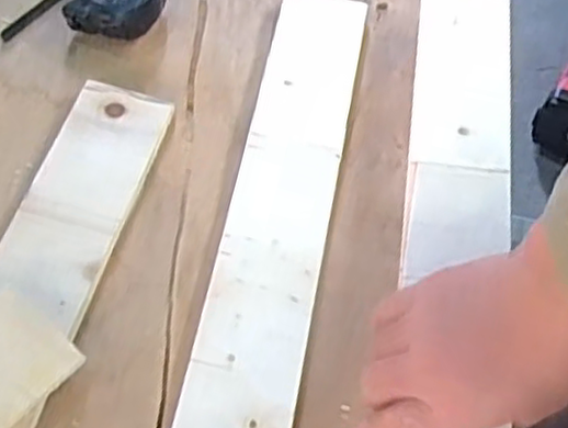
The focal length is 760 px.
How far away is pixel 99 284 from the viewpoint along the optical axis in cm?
53.1

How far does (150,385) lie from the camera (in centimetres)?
49.8

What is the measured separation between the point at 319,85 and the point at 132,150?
0.152 metres

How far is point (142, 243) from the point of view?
0.547 m

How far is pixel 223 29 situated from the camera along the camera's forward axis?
649 mm

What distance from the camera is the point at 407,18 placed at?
0.649 meters

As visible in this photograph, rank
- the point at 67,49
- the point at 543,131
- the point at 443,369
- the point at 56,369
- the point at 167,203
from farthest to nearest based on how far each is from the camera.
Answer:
the point at 543,131 > the point at 67,49 > the point at 167,203 > the point at 56,369 > the point at 443,369

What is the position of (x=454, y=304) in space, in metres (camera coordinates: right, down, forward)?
(0.092, 0.049, 0.409)

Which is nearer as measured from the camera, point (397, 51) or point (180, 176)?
point (180, 176)

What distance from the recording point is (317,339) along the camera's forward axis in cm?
50.6

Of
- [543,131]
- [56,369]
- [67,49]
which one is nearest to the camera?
[56,369]

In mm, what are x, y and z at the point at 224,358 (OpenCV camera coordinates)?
(-38, 91, 490)

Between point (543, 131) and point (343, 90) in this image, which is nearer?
point (343, 90)

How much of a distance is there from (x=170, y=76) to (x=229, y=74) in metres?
0.048

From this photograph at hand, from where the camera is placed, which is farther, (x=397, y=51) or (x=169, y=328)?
(x=397, y=51)

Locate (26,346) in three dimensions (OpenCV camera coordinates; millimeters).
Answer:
(-158, 81, 484)

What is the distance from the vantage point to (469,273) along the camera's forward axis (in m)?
0.409

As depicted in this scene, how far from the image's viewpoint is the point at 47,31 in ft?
2.103

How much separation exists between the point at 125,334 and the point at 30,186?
0.130 m

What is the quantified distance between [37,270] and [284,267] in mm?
163

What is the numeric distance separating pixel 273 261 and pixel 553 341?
20.1cm

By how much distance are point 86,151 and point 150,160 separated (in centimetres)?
4.8

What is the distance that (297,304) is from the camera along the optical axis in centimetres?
50.8
